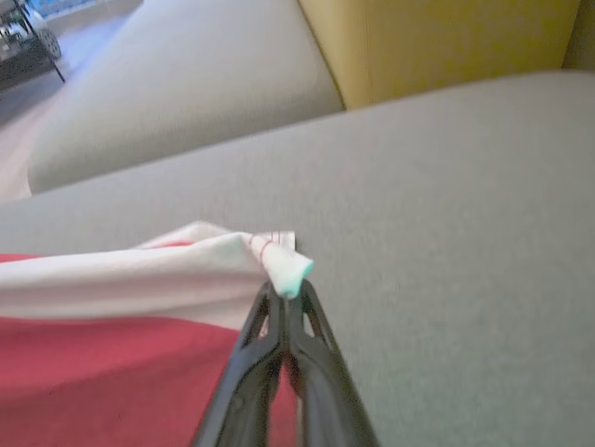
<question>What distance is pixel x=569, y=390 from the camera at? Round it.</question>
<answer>Somewhere near 7 in.</answer>
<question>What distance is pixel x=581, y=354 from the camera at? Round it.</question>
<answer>Somewhere near 8 in.</answer>
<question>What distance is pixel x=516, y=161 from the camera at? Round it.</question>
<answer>Somewhere near 12 in.</answer>
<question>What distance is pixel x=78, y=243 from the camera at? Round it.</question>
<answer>Somewhere near 13 in.</answer>
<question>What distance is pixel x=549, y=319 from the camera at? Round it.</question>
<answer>Somewhere near 8 in.</answer>
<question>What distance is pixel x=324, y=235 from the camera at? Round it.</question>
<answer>Somewhere near 11 in.</answer>
